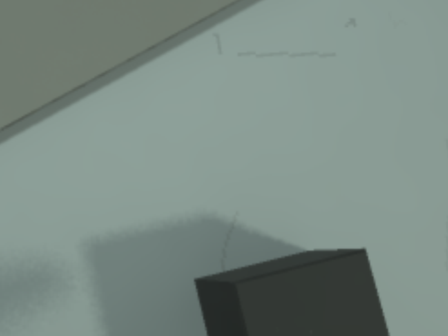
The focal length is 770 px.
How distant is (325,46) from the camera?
0.648ft

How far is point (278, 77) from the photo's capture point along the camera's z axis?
0.193m

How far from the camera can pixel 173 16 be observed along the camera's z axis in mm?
181

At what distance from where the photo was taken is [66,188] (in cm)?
17.4

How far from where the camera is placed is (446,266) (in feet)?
0.654

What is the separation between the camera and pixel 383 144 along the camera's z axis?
0.652 ft
